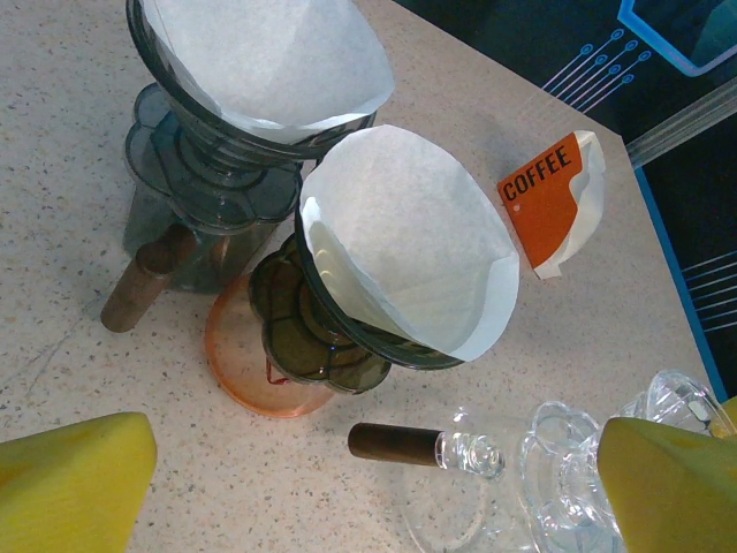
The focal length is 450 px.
**Would someone who claims the grey dripper at column 209, row 186 lies right of the image centre be mistaken?**
yes

**Discarding the one that sits lower in the picture, which of the brown dripper at column 317, row 324 or the grey dripper at column 209, row 186 is kept?**
the grey dripper

